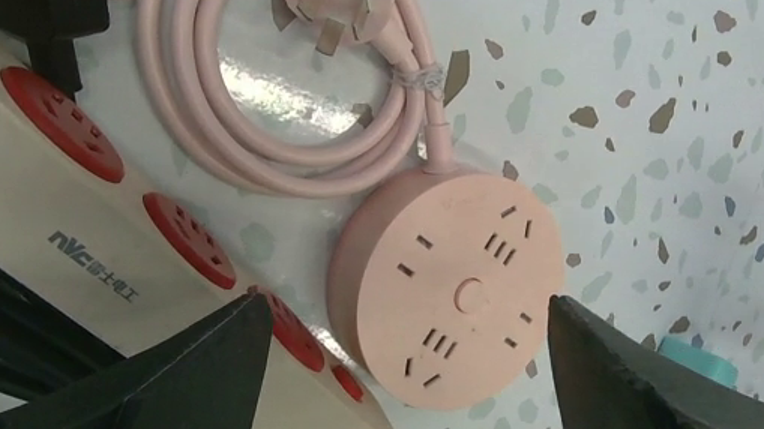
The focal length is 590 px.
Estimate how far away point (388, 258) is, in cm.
21.5
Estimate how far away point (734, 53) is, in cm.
34.3
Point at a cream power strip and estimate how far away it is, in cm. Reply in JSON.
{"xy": [47, 201], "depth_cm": 13.6}
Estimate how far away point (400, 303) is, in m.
0.221
